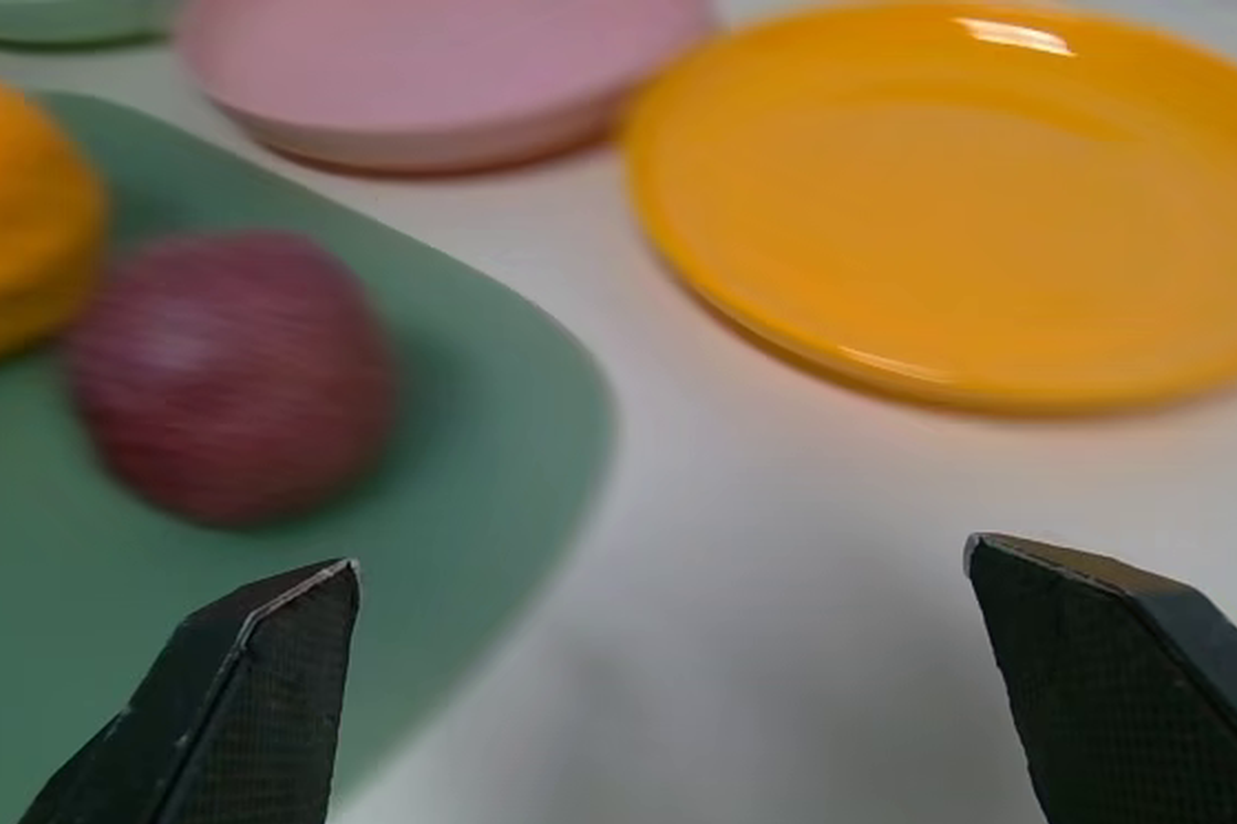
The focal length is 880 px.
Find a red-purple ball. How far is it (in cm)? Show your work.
Location: (228, 363)
Opposite edges: (94, 443), (366, 307)
Span in pixels = √((366 − 94)² + (443 − 307)²) = 304 px
Real span ≈ 5.8 cm
Distance = focal length × real span / span in pixels = 880 × 5.8 / 304 = 16.8 cm
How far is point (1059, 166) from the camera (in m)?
0.284
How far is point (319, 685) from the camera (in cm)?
8.6
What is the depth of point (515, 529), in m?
0.198
